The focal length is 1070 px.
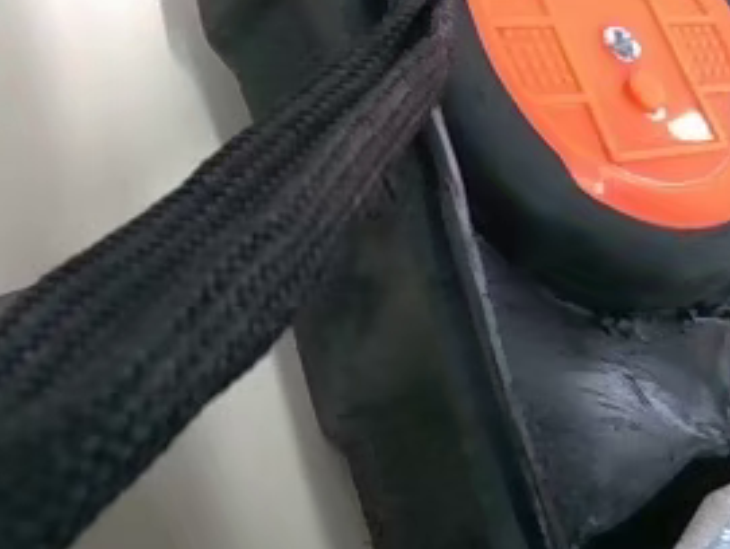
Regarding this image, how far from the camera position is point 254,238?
67 millimetres

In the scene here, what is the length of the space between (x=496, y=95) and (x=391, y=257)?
0.81 inches

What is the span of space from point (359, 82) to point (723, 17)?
0.07 meters

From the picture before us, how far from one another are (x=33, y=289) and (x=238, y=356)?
12mm

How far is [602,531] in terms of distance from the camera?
0.10 metres

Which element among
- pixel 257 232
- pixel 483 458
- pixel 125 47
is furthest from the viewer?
pixel 125 47

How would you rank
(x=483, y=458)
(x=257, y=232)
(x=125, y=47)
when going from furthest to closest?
(x=125, y=47)
(x=483, y=458)
(x=257, y=232)

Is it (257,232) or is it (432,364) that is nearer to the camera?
(257,232)

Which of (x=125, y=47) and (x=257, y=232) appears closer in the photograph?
(x=257, y=232)

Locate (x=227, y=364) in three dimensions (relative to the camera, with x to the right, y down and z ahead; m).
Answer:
(-0.008, 0.005, 0.062)

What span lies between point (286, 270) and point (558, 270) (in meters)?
0.05

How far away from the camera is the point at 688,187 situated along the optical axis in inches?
4.51

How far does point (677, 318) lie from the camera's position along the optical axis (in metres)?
0.12

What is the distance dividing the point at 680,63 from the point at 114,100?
0.06 meters

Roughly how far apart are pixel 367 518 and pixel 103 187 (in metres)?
0.04

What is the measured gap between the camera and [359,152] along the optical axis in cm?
7.9

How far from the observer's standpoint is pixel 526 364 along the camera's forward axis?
103 millimetres

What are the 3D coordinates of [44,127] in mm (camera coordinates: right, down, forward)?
(-33, -15, 110)

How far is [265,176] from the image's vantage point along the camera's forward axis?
0.234ft

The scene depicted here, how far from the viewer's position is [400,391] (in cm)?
9.9

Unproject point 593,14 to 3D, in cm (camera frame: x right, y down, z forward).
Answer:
(2.5, -2.9, 11.8)

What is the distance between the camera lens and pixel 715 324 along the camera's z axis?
0.12m
